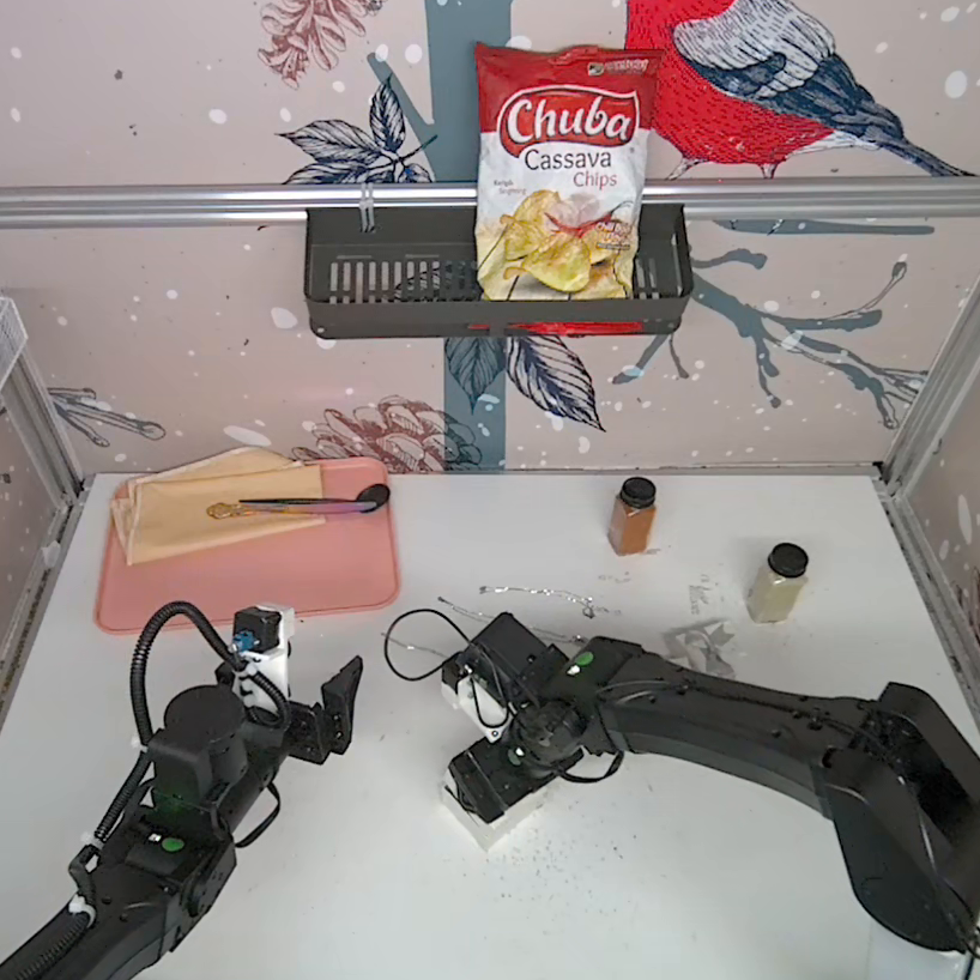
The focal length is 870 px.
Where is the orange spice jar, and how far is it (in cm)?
(633, 522), 110.4 cm
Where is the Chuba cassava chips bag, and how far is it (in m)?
(563, 131), 0.845 m
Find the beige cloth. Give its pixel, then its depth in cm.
(162, 515), 118.5 cm
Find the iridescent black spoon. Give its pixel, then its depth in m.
(376, 497), 1.189 m
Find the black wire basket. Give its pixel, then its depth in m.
(374, 272), 0.955 m
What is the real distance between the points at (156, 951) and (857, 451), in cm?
110.4
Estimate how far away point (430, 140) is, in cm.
92.7
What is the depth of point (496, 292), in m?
0.898
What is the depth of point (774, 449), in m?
1.247
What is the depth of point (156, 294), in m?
1.057
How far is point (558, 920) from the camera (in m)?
0.848
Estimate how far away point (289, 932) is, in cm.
85.9
